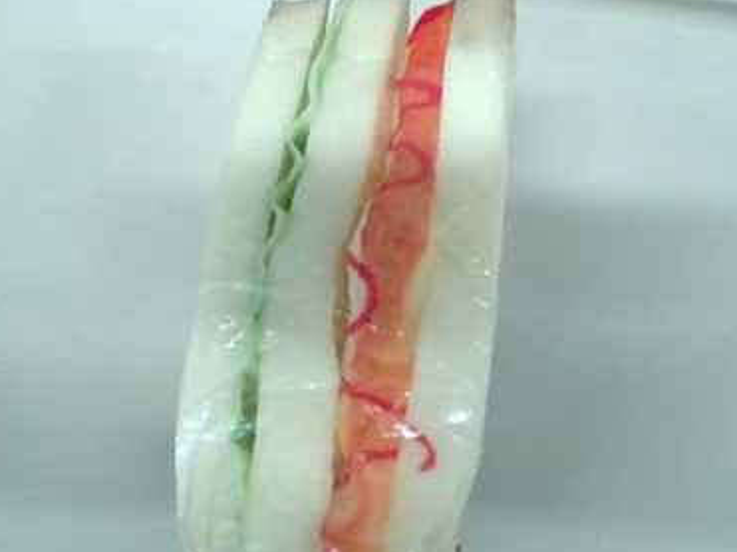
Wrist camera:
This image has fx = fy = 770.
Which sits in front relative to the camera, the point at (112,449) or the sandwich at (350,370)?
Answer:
sandwich at (350,370)
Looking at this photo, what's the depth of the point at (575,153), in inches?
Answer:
9.5
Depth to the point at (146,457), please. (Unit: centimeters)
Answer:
26.6
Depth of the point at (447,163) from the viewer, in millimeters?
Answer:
122
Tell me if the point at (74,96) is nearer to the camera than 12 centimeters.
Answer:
no
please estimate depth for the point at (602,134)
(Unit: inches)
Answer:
9.4
